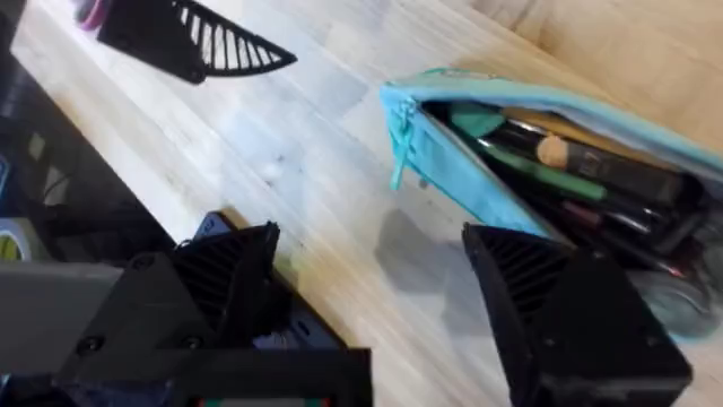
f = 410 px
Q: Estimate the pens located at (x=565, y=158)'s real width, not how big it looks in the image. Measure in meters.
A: 0.020 m
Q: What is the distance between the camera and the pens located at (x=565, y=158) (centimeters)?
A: 27.0 cm
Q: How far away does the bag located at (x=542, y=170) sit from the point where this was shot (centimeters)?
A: 27.4 cm
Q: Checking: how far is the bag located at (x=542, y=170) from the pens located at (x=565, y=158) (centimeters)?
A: 1.5 cm
